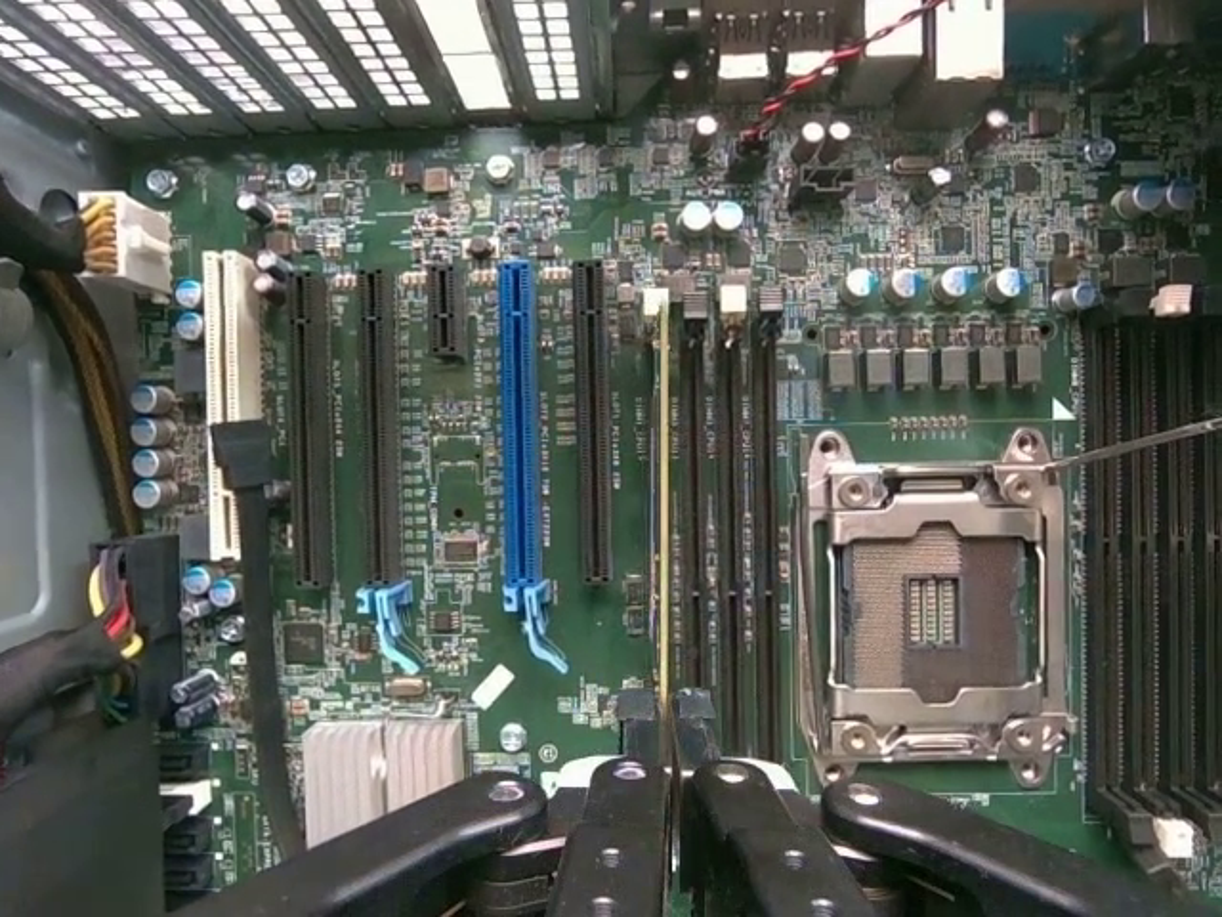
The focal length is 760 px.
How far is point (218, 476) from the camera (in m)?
0.20
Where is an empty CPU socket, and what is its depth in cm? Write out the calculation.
Position in the image: (936, 612)
Edge pixels: (933, 464), (936, 762)
Apparent size = sqrt((936 - 933)**2 + (762 - 464)**2) = 298 px
Real size ~ 8.4 cm
Distance = focal length * real size / apparent size = 760 * 8.4 / 298 = 21.4 cm
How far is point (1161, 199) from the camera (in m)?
0.21
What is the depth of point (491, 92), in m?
0.20
